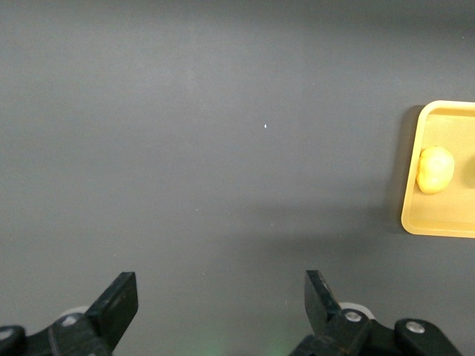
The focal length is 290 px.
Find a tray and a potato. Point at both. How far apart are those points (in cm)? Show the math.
Tray: at (413, 215), depth ≈ 59.4 cm
Potato: at (435, 170), depth ≈ 52.9 cm
Gap across the image ≈ 9.2 cm
Depth gap = 59.4 - 52.9 = 6.5 cm
Straight-line distance = sqrt(gap across the image^2 + depth gap^2) = sqrt(9.2^2 + 6.5^2) = 11.3 cm
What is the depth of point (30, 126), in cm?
57.3
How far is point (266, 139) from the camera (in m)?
0.574
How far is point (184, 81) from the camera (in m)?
0.555
